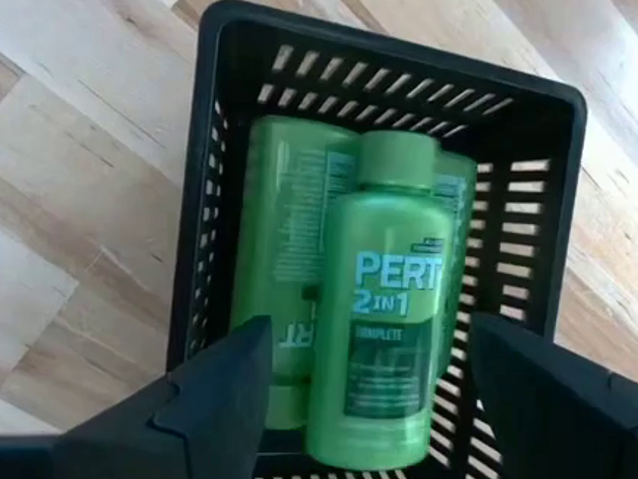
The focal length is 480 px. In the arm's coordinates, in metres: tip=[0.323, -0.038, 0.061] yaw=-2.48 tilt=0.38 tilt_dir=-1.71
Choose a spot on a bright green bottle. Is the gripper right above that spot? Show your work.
Bright green bottle: at (388, 224)
Going straight down, the gripper lands at: (346, 306)
Offset right in the image ≈ 0.012 m
Offset up in the image ≈ 0.024 m
Image right, in the arm's axes = (cos(yaw), sin(yaw)) = (cos(-2.48), sin(-2.48)) = (-0.789, -0.614)
Image up, in the arm's axes = (-sin(yaw), cos(yaw)) = (0.614, -0.789)
Move = offset right × image right + offset up × image up = 0.012 × (-0.789, -0.614) + 0.024 × (0.614, -0.789) = (0.005, -0.026) m
Goal = tip + move = (0.323, -0.038) + (0.005, -0.026) = (0.328, -0.064) m
Distance to move = √(0.005² + (-0.026)²) = 0.026 m
Lined up (within 0.02 m)? 0.026 ≥ 0.02, so no
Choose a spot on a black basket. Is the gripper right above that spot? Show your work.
Black basket: at (287, 65)
Going straight down, the gripper lands at: (346, 306)
Offset right in the image ≈ -0.015 m
Offset up in the image ≈ 0.066 m
Image right, in the arm's axes = (cos(yaw), sin(yaw)) = (cos(-2.48), sin(-2.48)) = (-0.789, -0.614)
Image up, in the arm's axes = (-sin(yaw), cos(yaw)) = (0.614, -0.789)
Move = offset right × image right + offset up × image up = -0.015 × (-0.789, -0.614) + 0.066 × (0.614, -0.789) = (0.052, -0.043) m
Goal = tip + move = (0.323, -0.038) + (0.052, -0.043) = (0.375, -0.081) m
Distance to move = √(0.052² + (-0.043)²) = 0.067 m
Lined up (within 0.02 m)? 0.067 ≥ 0.02, so no
